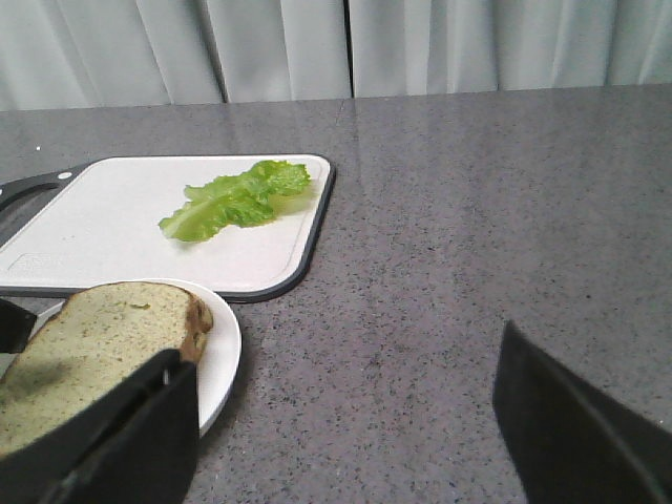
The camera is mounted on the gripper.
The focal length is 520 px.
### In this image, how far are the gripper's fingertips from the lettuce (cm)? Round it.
41

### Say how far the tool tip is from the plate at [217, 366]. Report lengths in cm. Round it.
25

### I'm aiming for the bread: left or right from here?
left

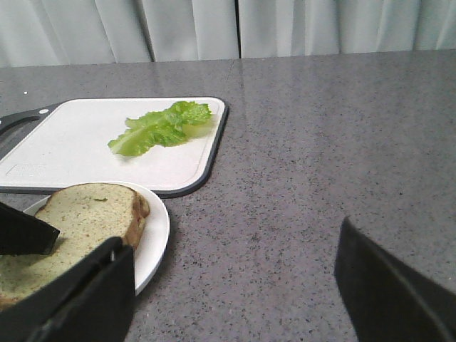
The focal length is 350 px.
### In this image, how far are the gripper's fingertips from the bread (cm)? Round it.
27

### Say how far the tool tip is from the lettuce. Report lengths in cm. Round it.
41

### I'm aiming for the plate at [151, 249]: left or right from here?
left

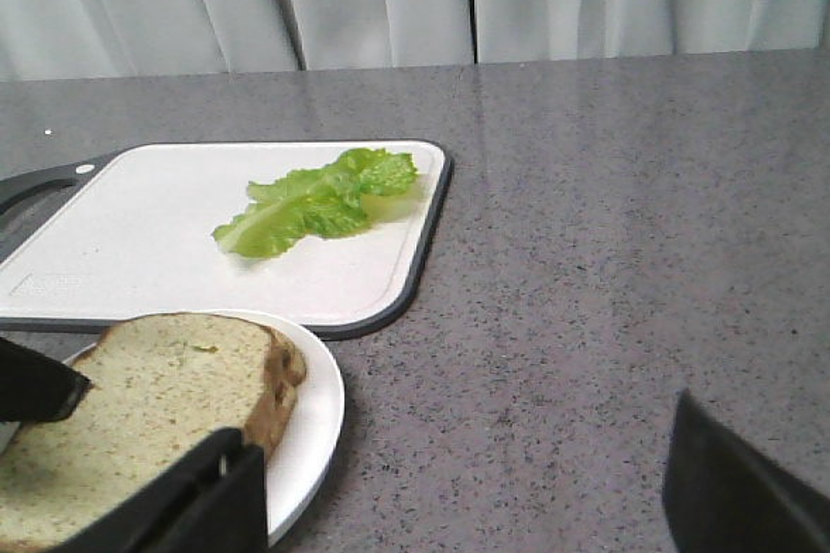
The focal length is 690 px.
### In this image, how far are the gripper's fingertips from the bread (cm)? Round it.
27

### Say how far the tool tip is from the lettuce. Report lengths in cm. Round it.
41

